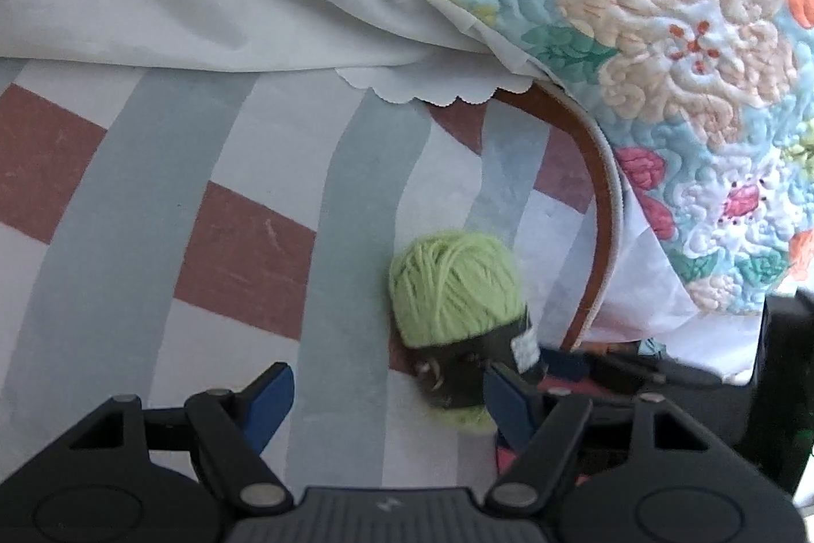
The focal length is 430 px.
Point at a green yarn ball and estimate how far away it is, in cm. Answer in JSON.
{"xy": [453, 285], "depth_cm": 23.1}
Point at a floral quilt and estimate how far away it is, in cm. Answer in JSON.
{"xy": [695, 33], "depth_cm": 18.0}
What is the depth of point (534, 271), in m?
0.39
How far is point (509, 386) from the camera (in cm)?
11.8
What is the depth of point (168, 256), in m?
0.18
